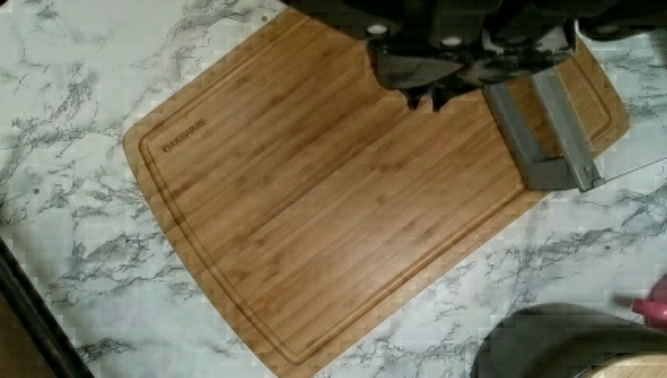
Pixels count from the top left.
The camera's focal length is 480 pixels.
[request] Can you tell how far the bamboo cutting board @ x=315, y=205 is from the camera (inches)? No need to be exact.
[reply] That's 18 inches.
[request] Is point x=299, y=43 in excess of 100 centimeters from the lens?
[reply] nope
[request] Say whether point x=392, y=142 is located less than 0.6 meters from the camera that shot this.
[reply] yep
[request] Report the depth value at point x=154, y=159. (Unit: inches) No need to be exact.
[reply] It's about 19 inches away.
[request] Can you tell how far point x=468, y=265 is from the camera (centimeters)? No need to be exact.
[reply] Somewhere near 46 centimeters.
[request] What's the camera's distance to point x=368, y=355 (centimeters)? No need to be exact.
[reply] Roughly 46 centimeters.
